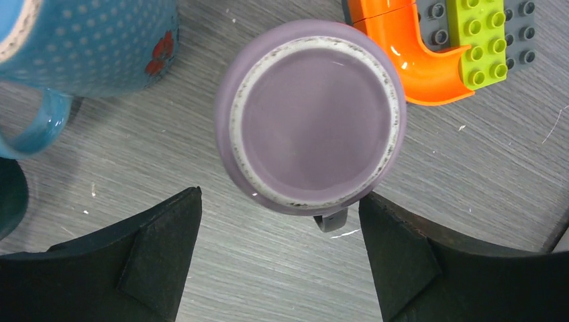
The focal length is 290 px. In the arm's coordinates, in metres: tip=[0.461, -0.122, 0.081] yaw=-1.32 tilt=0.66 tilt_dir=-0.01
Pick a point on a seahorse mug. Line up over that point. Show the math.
Seahorse mug: at (311, 112)
Spot straight below the gripper: (279, 197)
Offset right in the picture ≈ 0.007 m
Offset up in the picture ≈ 0.045 m
Picture right, in the arm's axes = (cos(yaw), sin(yaw)) = (cos(-1.32), sin(-1.32)) = (0.248, -0.969)
Picture up, in the arm's axes = (-sin(yaw), cos(yaw)) = (0.969, 0.248)
Move = offset right × picture right + offset up × picture up = 0.007 × (0.248, -0.969) + 0.045 × (0.969, 0.248) = (0.045, 0.004) m
New position = tip + move = (0.461, -0.122) + (0.045, 0.004) = (0.506, -0.118) m
Distance to move = √(0.045² + 0.004²) = 0.045 m
Lined up before moving (within 0.02 m)? 0.045 ≥ 0.02, so no
